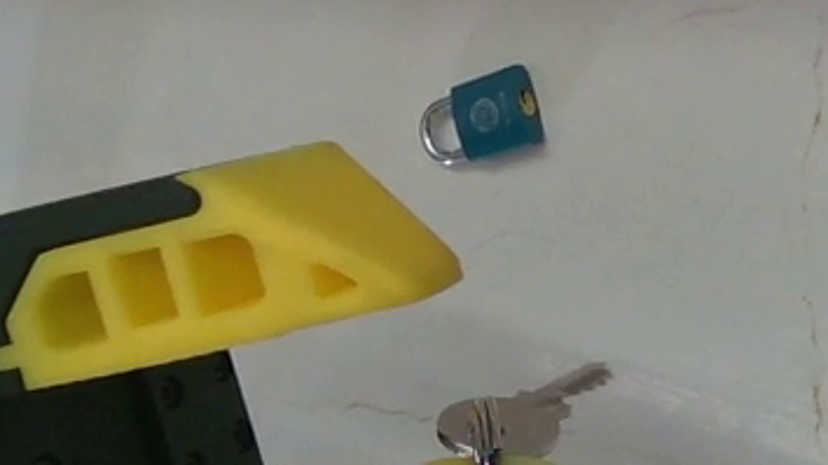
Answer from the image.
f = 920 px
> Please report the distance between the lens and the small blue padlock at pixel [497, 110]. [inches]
10.9 inches
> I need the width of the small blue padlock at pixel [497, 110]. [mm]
23 millimeters
